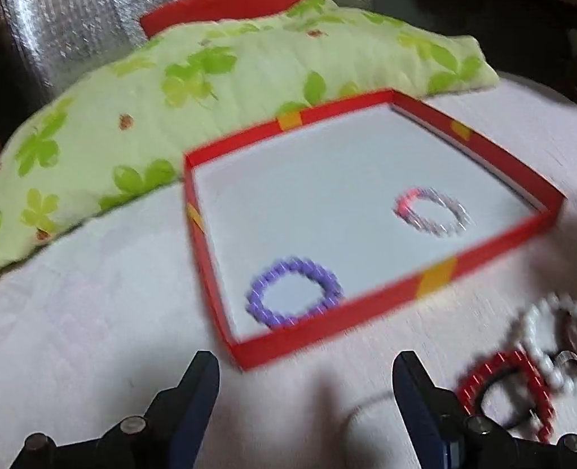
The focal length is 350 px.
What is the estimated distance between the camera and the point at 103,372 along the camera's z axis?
0.21 metres

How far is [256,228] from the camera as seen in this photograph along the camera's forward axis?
0.915 ft

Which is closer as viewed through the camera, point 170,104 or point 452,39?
point 170,104

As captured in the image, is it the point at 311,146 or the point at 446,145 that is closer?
the point at 446,145

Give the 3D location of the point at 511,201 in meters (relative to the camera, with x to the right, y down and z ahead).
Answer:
(0.186, -0.032, 0.247)

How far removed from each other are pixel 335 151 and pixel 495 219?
0.572ft

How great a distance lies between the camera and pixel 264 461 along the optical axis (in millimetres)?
150

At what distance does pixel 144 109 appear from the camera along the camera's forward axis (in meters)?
0.36

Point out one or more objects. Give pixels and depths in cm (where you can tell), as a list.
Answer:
- white pearl bracelet (564, 350)
- red beaded bracelet (510, 393)
- pale pink textured bedspread (89, 333): 24.0 cm
- green leaf-print pillow (219, 68): 38.2 cm
- blurred pink-and-grey beaded bracelet (434, 212)
- purple beaded bracelet (294, 292)

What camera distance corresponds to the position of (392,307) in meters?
0.20

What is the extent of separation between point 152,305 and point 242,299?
79 millimetres

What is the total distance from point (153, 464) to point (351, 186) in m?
0.27

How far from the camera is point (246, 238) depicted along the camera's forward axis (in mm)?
273

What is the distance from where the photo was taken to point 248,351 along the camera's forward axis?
17.5 centimetres

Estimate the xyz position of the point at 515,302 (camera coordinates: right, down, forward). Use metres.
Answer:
(0.144, 0.040, 0.183)

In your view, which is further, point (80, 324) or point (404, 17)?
point (404, 17)

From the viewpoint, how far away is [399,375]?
0.10 metres

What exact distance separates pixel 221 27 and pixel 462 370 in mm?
645
